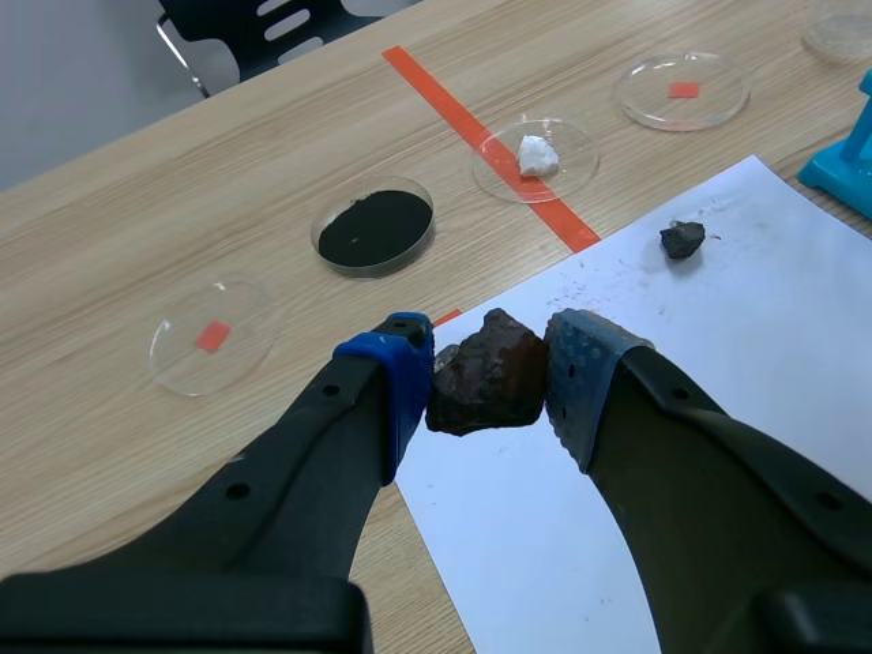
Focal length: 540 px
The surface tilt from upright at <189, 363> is 90 degrees.
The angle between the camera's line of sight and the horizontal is 54 degrees.
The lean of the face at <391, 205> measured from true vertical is 87 degrees.
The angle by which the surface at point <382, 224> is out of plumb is 87 degrees.
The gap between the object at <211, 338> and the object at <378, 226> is 0.04 m.
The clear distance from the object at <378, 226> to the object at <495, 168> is 0.04 m.
